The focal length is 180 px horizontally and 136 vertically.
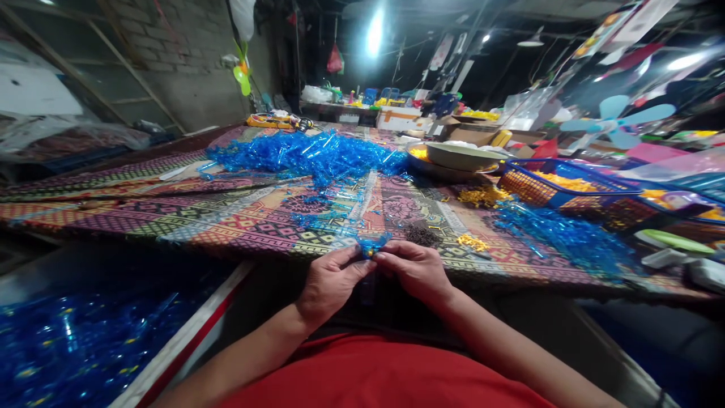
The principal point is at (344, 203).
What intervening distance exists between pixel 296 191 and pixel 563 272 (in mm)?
663

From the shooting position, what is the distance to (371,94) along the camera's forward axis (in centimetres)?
261.7

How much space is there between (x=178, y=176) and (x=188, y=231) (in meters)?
0.305

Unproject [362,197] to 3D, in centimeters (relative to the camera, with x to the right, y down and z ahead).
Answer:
(5.5, -2.4, 53.5)

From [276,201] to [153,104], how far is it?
2414 mm

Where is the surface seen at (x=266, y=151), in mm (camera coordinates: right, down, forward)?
(-284, -251, 655)

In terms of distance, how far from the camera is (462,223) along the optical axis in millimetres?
478

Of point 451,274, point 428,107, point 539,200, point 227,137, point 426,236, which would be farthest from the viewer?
point 428,107

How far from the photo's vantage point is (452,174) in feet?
2.237

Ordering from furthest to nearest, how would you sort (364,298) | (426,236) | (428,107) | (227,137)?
(428,107) > (227,137) > (426,236) > (364,298)

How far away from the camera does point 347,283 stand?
218mm

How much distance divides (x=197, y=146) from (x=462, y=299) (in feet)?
3.316

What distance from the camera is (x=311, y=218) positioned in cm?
42.9

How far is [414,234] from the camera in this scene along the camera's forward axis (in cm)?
41.7

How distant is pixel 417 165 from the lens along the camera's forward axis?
69.2 centimetres

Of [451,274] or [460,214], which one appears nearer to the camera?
[451,274]

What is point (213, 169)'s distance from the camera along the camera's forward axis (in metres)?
0.588

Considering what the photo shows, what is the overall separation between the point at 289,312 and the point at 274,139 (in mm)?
713

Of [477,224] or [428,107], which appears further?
[428,107]

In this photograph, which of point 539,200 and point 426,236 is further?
point 539,200

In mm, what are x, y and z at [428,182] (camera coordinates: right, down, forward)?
(316, -105, 671)

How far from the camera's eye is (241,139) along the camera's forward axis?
882mm

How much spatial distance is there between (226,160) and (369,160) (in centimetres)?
51.7
